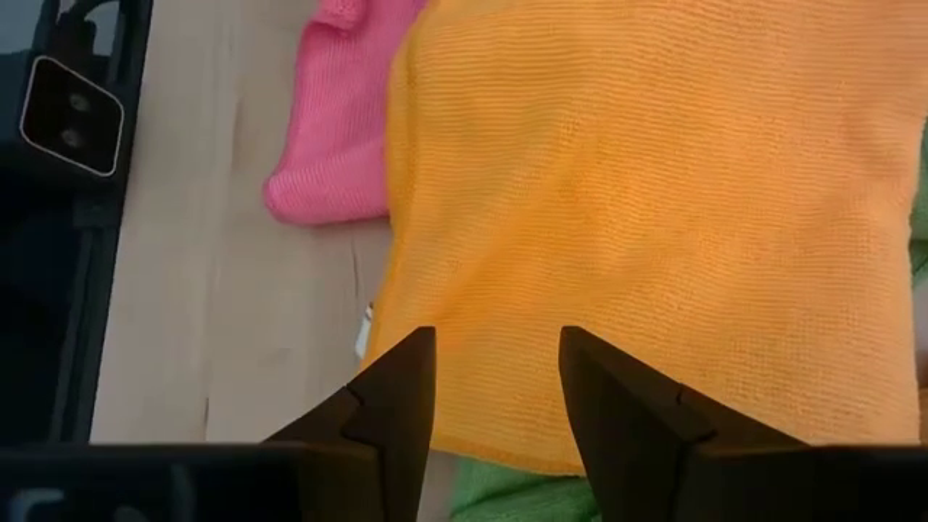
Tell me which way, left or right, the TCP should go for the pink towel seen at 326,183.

Left.

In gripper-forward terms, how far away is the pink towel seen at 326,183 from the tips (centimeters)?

About 11.5 cm.

